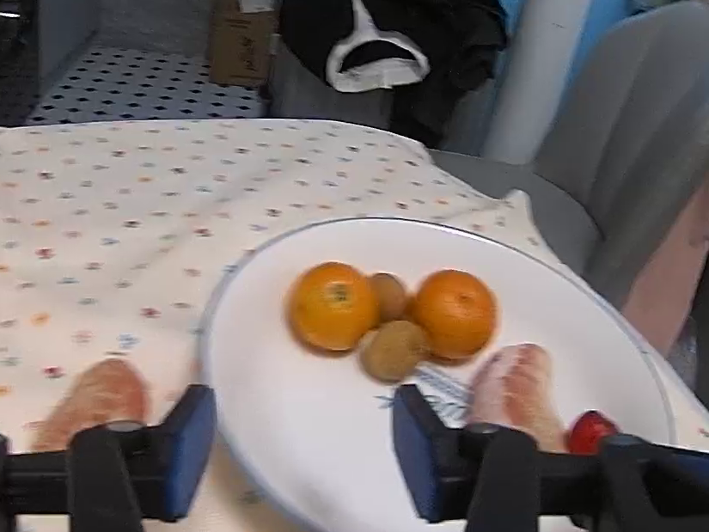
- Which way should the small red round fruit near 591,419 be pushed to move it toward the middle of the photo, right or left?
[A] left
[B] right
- A
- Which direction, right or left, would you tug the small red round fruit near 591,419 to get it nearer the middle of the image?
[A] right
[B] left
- B
